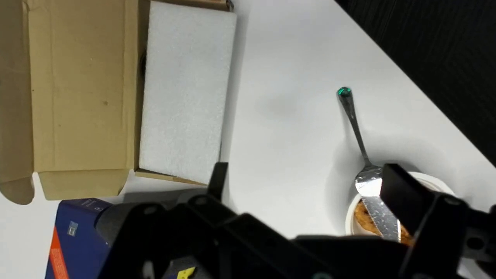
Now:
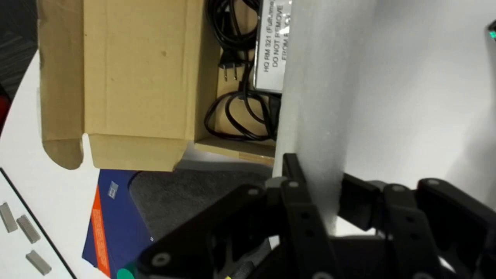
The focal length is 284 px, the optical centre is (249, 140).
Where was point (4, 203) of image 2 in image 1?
out of view
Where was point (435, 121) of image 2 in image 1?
[316, 148]
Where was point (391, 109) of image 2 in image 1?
[290, 142]
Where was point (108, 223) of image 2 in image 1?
[69, 258]
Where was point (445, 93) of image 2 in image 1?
[319, 131]
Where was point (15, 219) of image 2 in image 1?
out of view
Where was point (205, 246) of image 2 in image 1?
on the gripper
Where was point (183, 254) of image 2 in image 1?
on the gripper
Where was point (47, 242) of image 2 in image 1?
out of view
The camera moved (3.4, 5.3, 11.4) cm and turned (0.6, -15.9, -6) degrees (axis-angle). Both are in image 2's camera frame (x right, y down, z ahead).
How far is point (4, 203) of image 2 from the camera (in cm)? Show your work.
Same point in image 1: out of view, so can't triangulate
Estimated depth ~ 60.1 cm
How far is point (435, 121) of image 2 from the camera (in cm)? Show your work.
Same point in image 1: (316, 148)
Lens distortion: small
Corrected for the turn = (316, 148) rotated by (-0.6, 15.9, 6) degrees = (406, 164)
Shift in y = 164 - 121 = 43 px
Pixels from centre = 164 - 140 = 24 px
Depth = (focal length * move down - pixels from centre * move ahead) / shift = (284 * 5.3 - 24 * 11.4) / 43 = (1505.2 - 273.6) / 43 = 1231.6 / 43 = 28.6 cm
